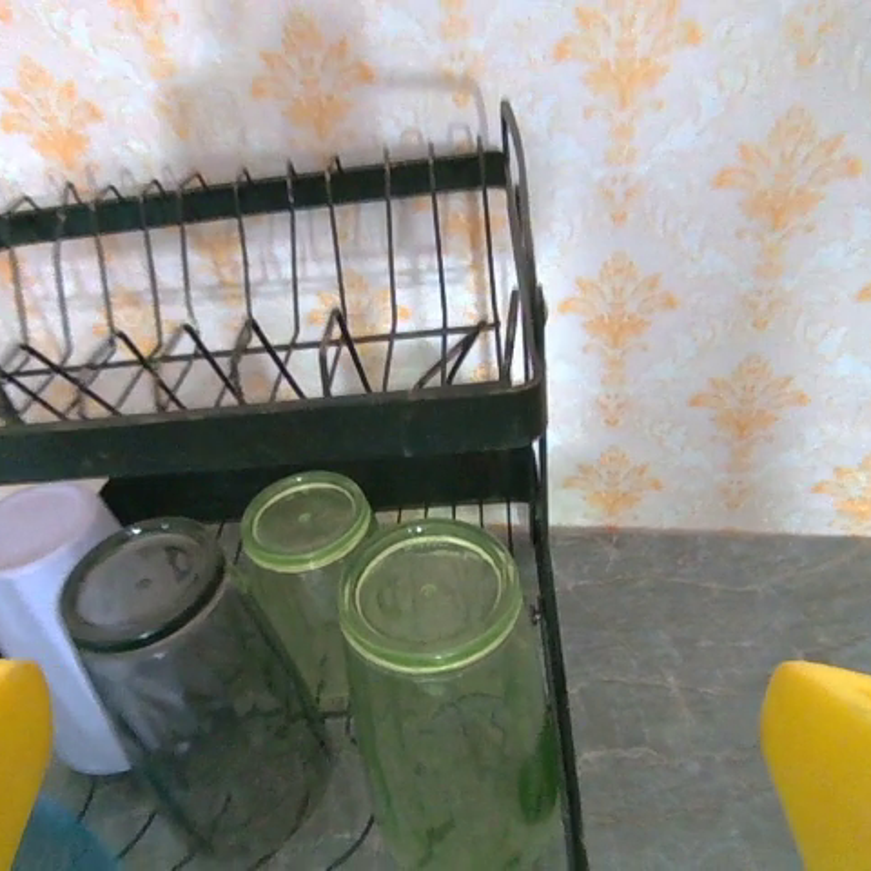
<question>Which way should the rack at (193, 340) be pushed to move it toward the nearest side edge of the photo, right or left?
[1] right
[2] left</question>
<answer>2</answer>
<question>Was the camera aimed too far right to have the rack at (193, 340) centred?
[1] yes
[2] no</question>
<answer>1</answer>
